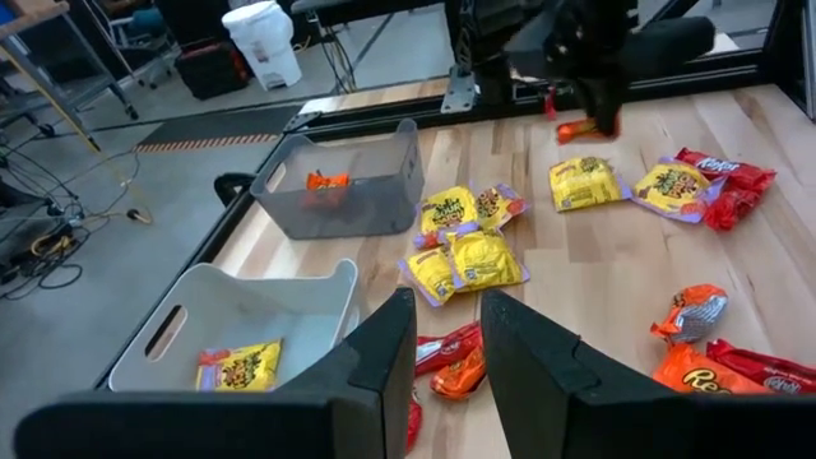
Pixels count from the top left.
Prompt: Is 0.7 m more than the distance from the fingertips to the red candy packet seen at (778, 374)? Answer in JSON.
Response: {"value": true}

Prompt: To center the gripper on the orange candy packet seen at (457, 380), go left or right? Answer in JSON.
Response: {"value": "right"}

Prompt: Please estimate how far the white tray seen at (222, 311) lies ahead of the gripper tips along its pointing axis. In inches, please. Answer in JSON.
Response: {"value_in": 11.2}

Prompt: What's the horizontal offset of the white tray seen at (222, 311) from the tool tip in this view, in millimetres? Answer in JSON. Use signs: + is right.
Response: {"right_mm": -212}

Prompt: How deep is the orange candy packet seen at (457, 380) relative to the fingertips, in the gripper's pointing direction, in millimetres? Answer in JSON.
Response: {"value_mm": 170}

